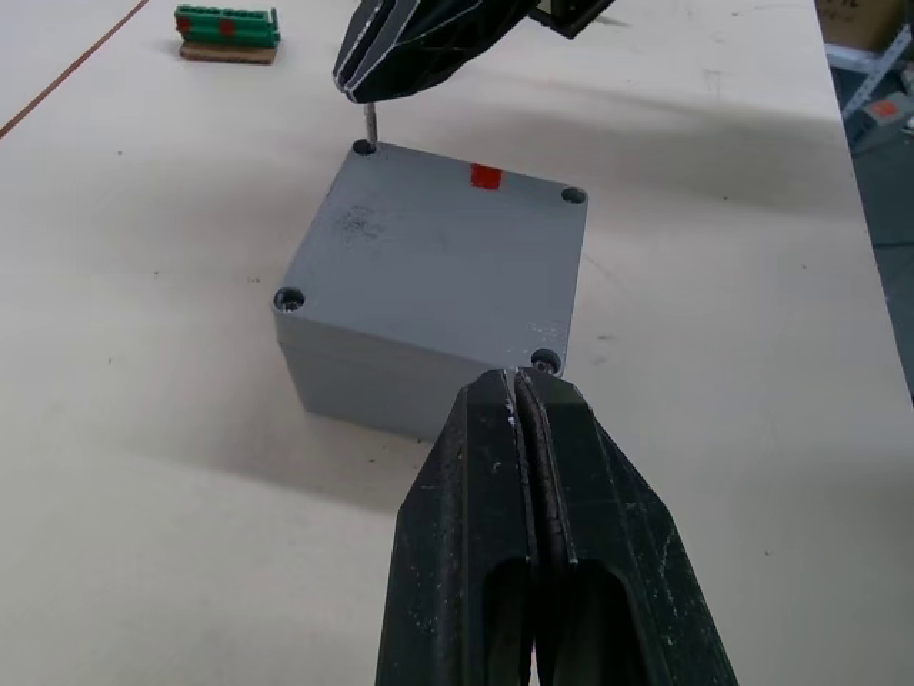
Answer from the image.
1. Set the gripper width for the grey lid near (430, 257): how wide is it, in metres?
The grey lid near (430, 257): about 0.072 m.
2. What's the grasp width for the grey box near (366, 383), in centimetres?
7.2 cm or so.
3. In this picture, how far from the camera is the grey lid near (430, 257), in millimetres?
I'd say 148 mm.
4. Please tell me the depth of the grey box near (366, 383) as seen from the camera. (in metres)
Its depth is about 0.153 m.
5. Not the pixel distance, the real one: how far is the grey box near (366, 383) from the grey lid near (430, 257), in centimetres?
Looks like 3.8 cm.
